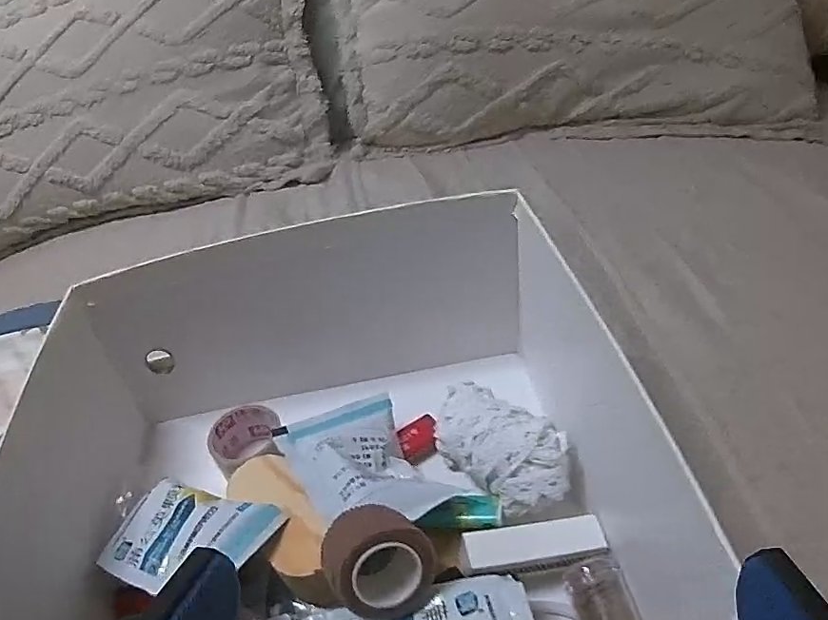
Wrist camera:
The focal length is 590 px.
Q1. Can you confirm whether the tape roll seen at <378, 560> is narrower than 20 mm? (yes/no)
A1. no

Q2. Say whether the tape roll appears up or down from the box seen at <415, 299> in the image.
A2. down

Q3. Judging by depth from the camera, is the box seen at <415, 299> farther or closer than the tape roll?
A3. farther

